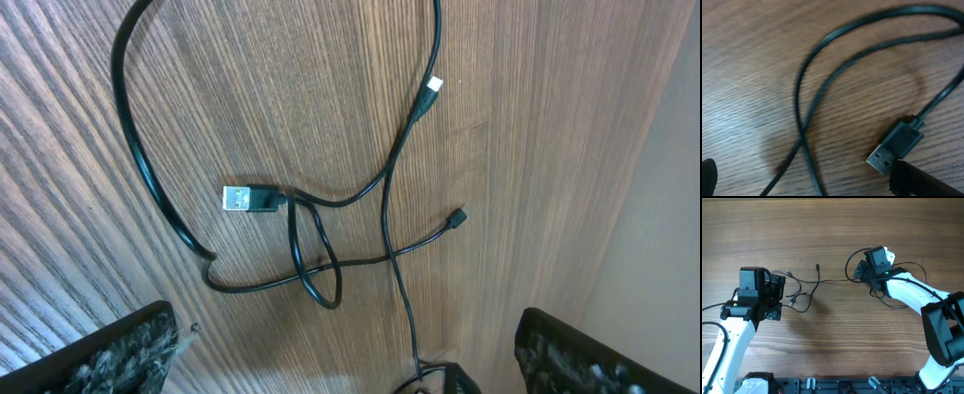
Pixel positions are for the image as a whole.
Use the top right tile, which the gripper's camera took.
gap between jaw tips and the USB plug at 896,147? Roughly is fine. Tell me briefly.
roughly 49 millimeters

